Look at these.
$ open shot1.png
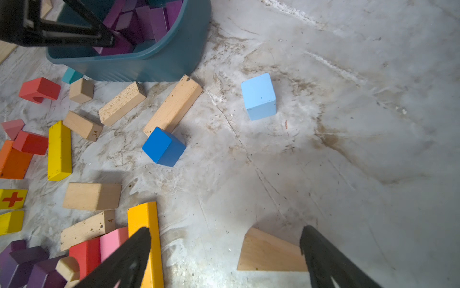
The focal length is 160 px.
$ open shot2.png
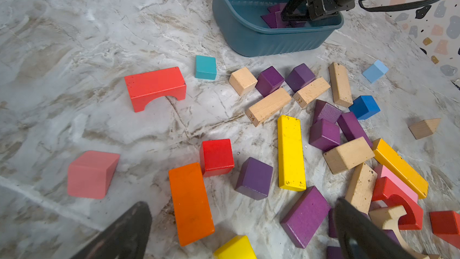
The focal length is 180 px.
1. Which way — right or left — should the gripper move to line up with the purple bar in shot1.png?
left
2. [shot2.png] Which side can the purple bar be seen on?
right
